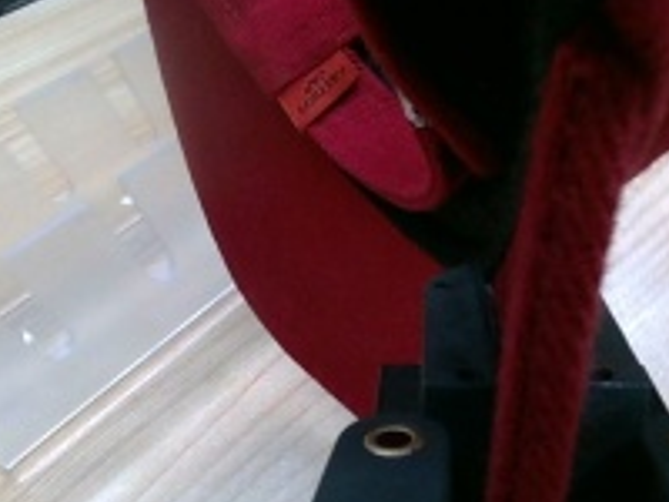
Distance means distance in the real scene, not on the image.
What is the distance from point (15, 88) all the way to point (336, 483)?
15.35 inches

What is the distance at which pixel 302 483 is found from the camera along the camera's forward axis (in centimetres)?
21.4

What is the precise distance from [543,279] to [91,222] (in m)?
0.182

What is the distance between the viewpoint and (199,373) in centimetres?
25.1

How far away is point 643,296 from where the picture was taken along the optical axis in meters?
0.235

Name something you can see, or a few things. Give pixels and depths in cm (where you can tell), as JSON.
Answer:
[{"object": "small orange label", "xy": [319, 88]}, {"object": "clear plastic stand", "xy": [8, 299]}, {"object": "woven red strap", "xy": [550, 319], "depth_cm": 6.1}]

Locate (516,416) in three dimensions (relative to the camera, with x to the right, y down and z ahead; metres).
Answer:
(0.017, 0.015, 0.065)

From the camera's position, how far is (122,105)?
28.4cm

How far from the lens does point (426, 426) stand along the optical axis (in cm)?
7.3

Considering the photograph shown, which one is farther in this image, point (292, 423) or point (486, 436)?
point (292, 423)

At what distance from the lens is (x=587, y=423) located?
0.072 metres

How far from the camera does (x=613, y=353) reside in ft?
0.261

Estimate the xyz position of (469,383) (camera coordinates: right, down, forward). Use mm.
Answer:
(15, 14, 77)

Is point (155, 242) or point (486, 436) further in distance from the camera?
point (155, 242)

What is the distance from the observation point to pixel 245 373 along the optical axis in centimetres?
24.6

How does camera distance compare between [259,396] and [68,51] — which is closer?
[259,396]

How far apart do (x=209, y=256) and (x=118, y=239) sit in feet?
0.119
